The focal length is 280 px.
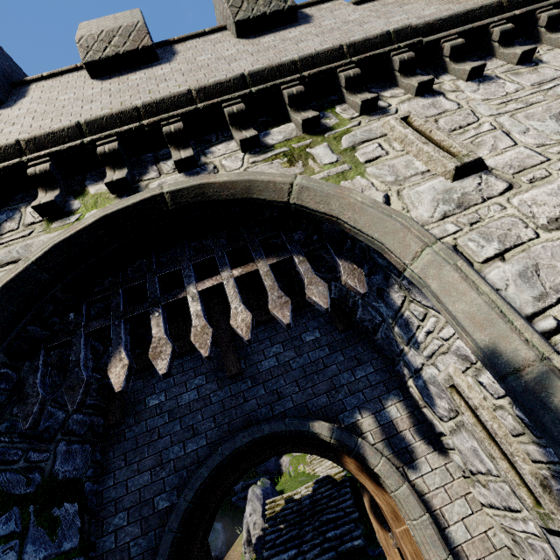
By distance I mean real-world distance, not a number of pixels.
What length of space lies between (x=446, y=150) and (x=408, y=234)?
1.79 meters

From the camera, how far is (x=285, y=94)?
445cm

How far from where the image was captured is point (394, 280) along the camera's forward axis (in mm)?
3477

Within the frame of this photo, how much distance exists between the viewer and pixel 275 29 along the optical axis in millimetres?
5824

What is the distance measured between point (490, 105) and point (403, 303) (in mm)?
3453

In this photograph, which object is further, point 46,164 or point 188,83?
point 188,83

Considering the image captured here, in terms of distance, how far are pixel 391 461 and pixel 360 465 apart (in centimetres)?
45

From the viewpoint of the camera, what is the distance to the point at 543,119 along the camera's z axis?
3906mm

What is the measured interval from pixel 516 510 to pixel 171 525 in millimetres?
4059

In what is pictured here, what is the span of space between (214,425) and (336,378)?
2129 millimetres

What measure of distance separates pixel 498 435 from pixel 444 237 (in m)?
1.99

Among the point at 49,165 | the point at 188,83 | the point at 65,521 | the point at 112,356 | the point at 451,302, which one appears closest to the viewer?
the point at 451,302

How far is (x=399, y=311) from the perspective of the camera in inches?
146

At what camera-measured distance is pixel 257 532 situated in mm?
11969

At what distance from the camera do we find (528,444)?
243cm

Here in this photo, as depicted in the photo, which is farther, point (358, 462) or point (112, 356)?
point (358, 462)

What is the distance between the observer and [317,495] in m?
12.4

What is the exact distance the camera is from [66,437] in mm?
3912

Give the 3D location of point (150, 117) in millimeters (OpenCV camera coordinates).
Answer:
(-2049, -2577, 4445)

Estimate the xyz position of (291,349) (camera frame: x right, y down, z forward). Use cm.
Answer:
(21, 126, 508)

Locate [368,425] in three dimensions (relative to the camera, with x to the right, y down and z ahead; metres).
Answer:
(1.35, 2.22, 4.27)

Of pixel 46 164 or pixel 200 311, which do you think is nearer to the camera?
pixel 200 311

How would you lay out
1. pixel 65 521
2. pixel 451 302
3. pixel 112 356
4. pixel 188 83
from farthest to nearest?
1. pixel 188 83
2. pixel 65 521
3. pixel 112 356
4. pixel 451 302
